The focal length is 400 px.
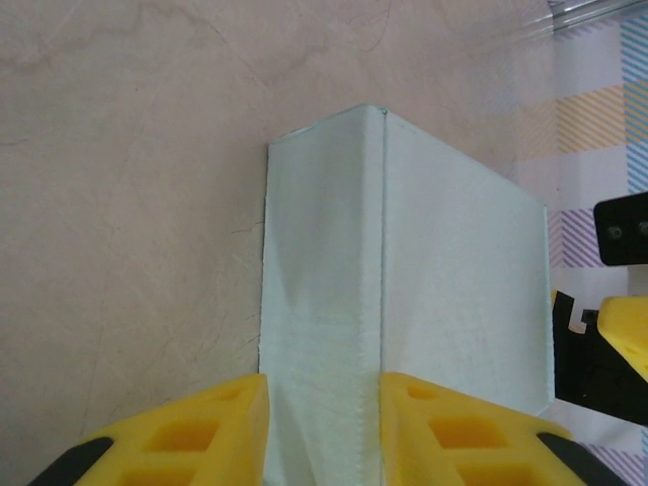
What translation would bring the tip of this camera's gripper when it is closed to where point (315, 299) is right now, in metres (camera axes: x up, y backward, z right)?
(0.021, -0.009, -0.002)

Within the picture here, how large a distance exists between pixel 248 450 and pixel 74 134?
0.072 meters

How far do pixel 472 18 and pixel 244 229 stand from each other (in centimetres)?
26.8

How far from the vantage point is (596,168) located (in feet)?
1.929

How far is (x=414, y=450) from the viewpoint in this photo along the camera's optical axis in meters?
0.061

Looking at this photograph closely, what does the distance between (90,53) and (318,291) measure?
0.244ft

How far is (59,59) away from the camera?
0.081 metres

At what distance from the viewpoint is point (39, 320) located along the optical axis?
0.250 feet

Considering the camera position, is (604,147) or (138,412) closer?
(138,412)

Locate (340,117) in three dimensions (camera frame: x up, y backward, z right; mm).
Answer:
(32, -102, 6)

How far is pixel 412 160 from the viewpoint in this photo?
4.24 inches

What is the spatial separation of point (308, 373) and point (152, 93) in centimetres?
7.9

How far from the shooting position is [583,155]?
0.598 metres

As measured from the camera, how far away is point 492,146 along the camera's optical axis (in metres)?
0.311

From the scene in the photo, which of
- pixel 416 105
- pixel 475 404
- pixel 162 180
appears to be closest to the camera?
pixel 475 404

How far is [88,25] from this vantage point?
8.5 cm

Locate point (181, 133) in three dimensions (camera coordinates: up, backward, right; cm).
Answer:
(2.9, -10.2, -3.5)

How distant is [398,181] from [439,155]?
25mm

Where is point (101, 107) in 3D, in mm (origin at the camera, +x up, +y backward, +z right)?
(30, -87, -48)

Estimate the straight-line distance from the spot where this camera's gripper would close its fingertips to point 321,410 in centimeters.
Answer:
0.6

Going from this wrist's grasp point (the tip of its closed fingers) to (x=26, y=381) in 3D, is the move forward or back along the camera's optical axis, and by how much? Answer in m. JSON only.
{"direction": "back", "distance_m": 0.018}

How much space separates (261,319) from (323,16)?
0.115 meters

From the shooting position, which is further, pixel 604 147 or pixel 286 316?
pixel 604 147

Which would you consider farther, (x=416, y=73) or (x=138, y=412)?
(x=416, y=73)

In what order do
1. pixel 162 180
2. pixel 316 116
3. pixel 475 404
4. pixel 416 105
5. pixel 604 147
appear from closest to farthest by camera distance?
pixel 475 404 < pixel 162 180 < pixel 316 116 < pixel 416 105 < pixel 604 147

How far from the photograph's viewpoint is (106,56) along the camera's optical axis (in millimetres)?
88

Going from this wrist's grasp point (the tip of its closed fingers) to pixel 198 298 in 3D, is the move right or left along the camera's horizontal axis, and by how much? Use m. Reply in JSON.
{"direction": "left", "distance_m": 0.032}
